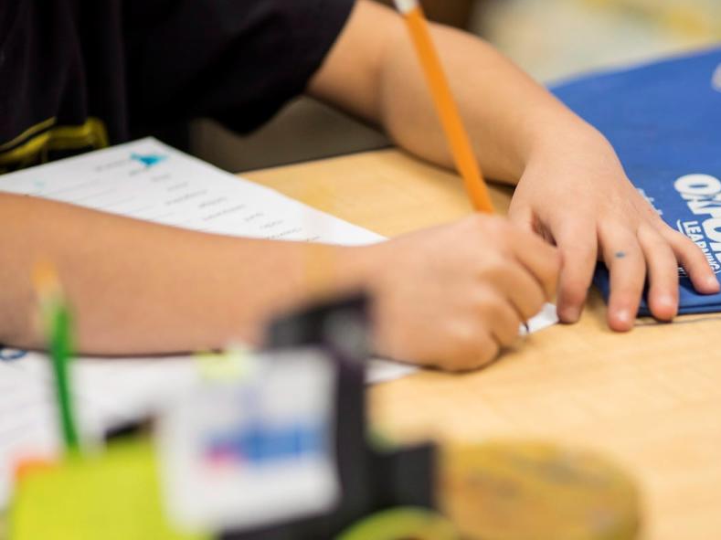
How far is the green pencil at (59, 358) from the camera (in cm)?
99.0
